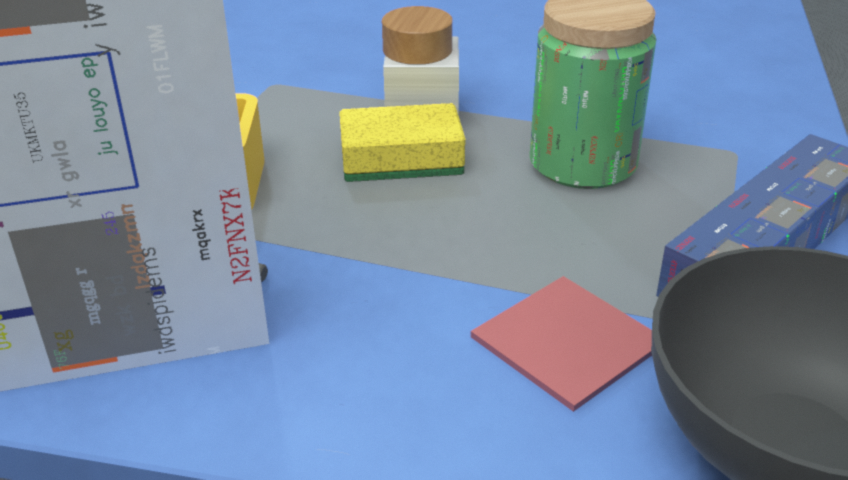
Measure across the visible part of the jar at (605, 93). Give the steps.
Physical size ≈ 7.5 cm
Edge pixels: (534, 89), (647, 96)
Size in the image = √((647 - 534)² + (96 - 89)²) = 113 px
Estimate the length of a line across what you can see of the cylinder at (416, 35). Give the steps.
Physical size ≈ 5.2 cm
Edge pixels: (382, 35), (452, 35)
Size in the image = 452 - 382 = 70 px
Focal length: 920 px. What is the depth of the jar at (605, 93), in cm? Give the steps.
Depth = focal length · physical size / size in the image = 920 · 7.5 / 113 = 61.1 cm
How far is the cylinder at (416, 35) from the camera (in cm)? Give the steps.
Depth = focal length · physical size / size in the image = 920 · 5.2 / 70 = 68.3 cm
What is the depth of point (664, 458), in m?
0.445
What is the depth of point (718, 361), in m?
0.479
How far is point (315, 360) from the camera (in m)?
0.503
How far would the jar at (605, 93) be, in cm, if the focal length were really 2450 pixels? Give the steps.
Depth = focal length · physical size / size in the image = 2450 · 7.5 / 113 = 162.6 cm
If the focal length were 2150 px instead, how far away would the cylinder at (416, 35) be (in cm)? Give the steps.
Depth = focal length · physical size / size in the image = 2150 · 5.2 / 70 = 159.7 cm
